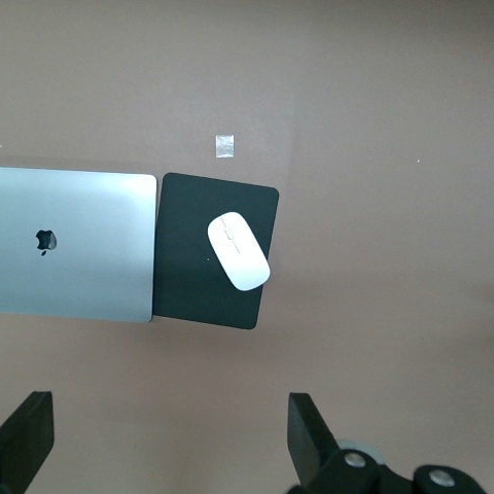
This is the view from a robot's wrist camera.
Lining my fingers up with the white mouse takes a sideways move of 6 cm right.
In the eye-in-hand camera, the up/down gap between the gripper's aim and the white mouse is 4 cm up.
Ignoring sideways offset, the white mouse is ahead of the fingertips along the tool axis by 38 cm.
